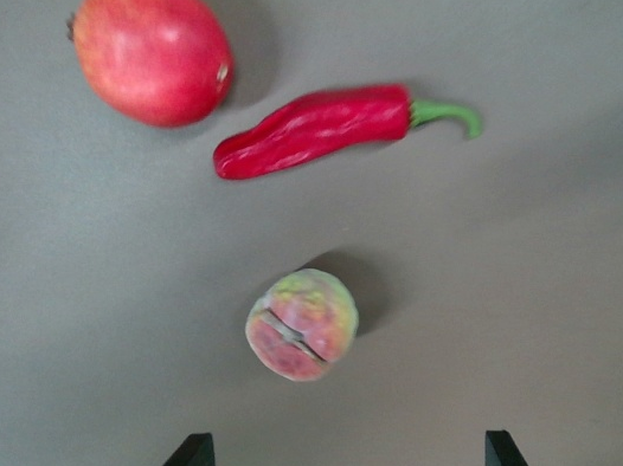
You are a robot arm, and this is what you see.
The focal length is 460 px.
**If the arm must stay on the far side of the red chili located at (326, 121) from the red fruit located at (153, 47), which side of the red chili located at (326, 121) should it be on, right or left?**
Right.

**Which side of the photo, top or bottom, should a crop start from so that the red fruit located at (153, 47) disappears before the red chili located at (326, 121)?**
Top.

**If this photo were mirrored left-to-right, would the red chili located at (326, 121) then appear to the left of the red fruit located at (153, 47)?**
Yes.

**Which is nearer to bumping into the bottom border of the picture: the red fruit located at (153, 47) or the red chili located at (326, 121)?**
The red chili.

